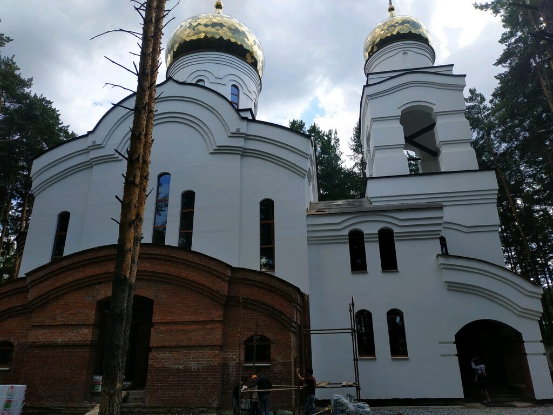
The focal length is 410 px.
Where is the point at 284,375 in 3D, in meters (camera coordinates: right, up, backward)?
(0.16, -3.43, -8.34)

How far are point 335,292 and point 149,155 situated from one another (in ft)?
21.9

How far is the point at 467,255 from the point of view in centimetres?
1209

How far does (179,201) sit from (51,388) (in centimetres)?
553

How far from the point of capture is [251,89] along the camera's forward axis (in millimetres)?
18141

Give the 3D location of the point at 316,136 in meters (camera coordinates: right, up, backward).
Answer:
(2.79, 4.88, -28.39)

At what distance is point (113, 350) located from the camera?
473 centimetres

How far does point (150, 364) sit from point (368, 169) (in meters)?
11.8

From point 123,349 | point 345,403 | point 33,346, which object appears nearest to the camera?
point 123,349

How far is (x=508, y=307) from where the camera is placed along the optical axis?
33.3ft

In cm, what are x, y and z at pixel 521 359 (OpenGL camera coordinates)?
(600, -371, -1003)

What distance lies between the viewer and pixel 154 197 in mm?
12078

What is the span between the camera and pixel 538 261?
20.9 m

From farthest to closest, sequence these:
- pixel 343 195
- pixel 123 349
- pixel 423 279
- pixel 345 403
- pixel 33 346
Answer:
pixel 343 195
pixel 423 279
pixel 33 346
pixel 345 403
pixel 123 349

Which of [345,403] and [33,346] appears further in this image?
[33,346]

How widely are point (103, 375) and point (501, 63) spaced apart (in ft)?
60.5

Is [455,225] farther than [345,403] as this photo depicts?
Yes

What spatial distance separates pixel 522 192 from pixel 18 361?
2121 centimetres

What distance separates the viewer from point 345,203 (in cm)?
1402

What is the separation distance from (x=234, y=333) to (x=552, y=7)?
44.7ft

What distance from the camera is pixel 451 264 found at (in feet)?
34.5

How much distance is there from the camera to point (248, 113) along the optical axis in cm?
1688

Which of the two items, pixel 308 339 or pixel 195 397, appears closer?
pixel 195 397
